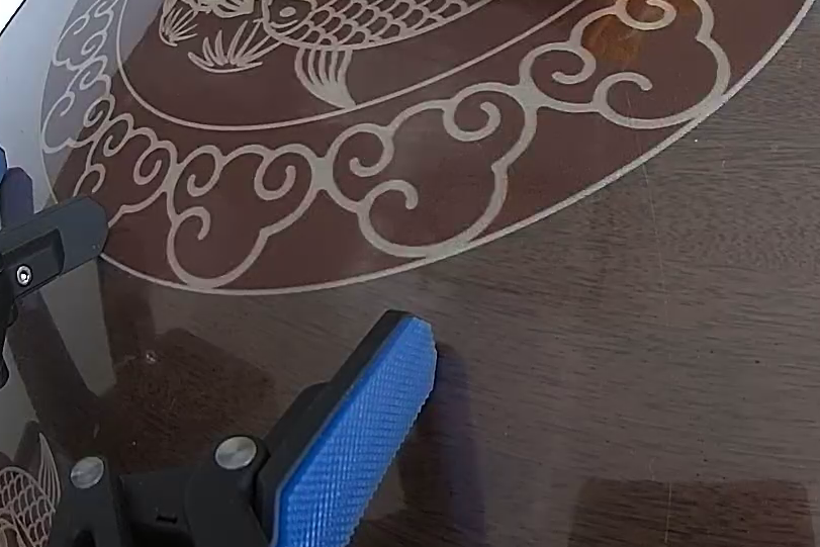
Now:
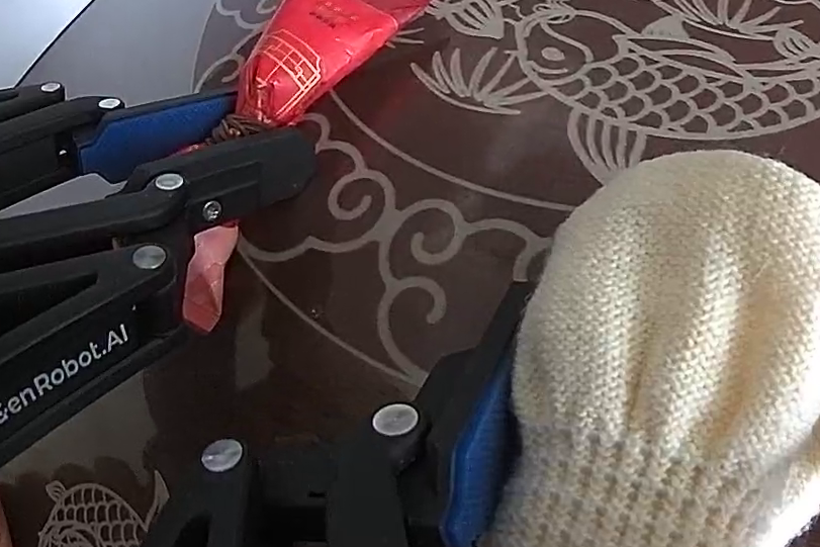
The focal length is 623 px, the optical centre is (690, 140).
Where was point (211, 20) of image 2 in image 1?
[50, 73]
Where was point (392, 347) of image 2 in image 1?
[177, 267]
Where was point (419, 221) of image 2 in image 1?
[192, 167]
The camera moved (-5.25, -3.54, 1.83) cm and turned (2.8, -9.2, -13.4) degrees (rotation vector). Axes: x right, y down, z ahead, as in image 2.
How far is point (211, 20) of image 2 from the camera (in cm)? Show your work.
In image 1: (50, 73)
Lens distortion: too large to triangulate
Depth by eye: about 19.0 cm
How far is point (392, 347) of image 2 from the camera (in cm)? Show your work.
In image 1: (177, 267)
Lens distortion: too large to triangulate
Depth by eye: about 11.9 cm
